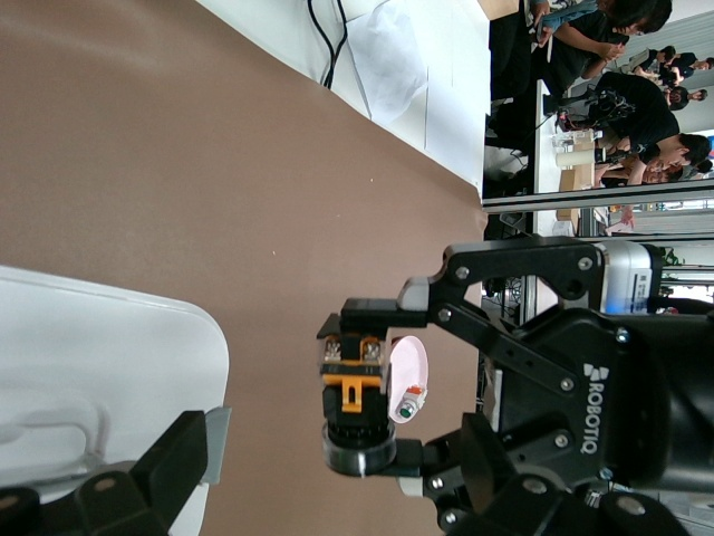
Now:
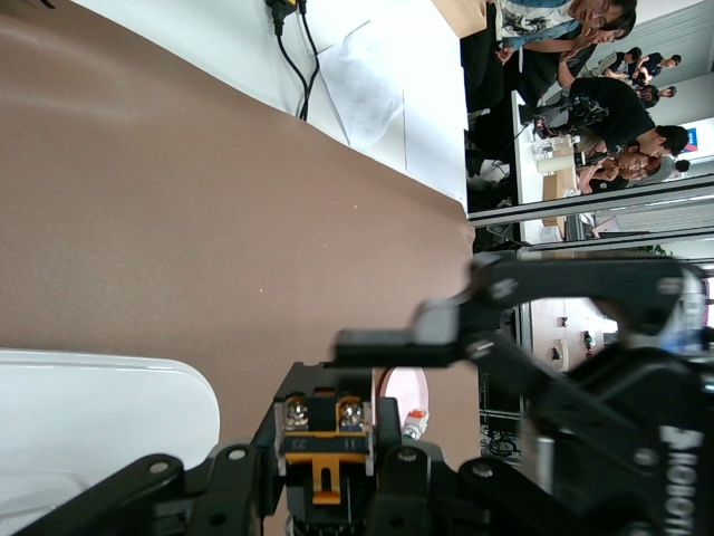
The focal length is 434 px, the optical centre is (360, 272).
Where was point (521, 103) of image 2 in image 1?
[546, 93]
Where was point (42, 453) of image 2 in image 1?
[65, 374]
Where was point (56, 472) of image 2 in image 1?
[76, 393]
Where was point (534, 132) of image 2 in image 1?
[557, 124]
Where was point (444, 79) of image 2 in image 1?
[470, 61]
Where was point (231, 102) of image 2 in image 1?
[258, 62]
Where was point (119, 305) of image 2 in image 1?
[138, 251]
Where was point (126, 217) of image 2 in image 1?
[149, 166]
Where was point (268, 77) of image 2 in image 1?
[295, 41]
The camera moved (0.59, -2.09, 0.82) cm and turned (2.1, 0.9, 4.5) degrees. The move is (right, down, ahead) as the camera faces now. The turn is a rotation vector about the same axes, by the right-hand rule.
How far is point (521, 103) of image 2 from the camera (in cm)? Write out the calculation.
Match in image 1: (546, 93)
Lens distortion: small
Corrected for the turn = (546, 93) rotated by (-2.1, -0.9, -4.5) degrees = (522, 99)
Disparity in y = 99 - 103 = -4 px, too small to triangulate
Depth by eye: about 203.1 cm
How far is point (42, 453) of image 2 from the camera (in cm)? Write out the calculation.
Match in image 1: (65, 374)
Lens distortion: small
Corrected for the turn = (65, 374) rotated by (-2.1, -0.9, -4.5) degrees = (62, 416)
Disparity in y = 416 - 453 = -37 px
Pixels from centre = 416 - 272 = 144 px
Depth = (focal length * move down - pixels from centre * move ahead) / disparity = (434 * (-2.09) - 144 * 0.82) / (-37) = (-907.06 - 118.08) / (-37) = -1025.14 / (-37) = 27.7 cm
